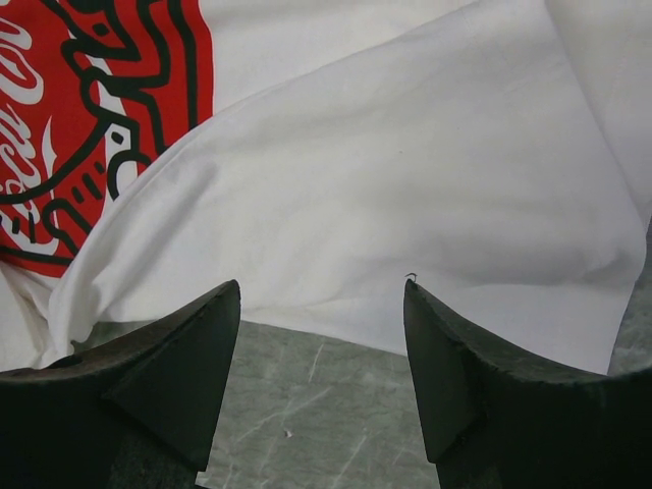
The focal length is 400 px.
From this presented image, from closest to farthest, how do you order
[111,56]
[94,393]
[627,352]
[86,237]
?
[94,393] < [627,352] < [111,56] < [86,237]

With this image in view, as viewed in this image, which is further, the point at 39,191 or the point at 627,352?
the point at 39,191

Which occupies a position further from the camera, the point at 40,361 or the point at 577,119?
the point at 40,361

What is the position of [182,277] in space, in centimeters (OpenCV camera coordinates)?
(-10.1, 2.3, 26.5)

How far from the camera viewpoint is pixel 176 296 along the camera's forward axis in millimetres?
271

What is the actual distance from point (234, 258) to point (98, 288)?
100 mm

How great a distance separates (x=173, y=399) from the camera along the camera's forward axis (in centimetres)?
9.0

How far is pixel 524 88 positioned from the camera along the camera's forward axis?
183 mm

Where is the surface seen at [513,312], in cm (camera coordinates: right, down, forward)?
(9.5, 3.7, 21.2)

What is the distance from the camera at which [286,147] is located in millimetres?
222

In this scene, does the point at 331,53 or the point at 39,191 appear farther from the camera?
the point at 39,191

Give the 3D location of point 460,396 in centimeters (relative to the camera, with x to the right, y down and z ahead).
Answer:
(2.6, 3.1, 8.1)

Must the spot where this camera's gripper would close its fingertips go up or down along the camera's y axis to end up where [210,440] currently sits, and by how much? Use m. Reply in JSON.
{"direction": "down", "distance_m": 0.040}

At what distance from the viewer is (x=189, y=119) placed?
23.1 cm

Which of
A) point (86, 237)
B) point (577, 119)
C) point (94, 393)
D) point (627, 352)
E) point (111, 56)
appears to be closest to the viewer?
point (94, 393)

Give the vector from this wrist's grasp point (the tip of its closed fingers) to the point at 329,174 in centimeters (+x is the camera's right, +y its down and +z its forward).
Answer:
(0.3, -5.6, 7.1)

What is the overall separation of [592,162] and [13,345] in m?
0.388

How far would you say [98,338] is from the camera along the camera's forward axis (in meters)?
0.306

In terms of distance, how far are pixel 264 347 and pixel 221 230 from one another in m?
0.082

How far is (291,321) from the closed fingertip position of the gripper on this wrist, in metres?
0.105

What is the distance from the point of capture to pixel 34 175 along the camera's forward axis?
0.272m

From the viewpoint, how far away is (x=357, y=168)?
21.5cm

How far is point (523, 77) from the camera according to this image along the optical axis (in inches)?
7.18

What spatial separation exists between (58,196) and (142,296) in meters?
0.088

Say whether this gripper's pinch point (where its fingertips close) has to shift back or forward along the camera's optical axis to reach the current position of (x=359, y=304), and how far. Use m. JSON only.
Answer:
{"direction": "forward", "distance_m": 0.085}

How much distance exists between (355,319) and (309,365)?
48 millimetres

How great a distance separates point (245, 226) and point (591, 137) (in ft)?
0.607
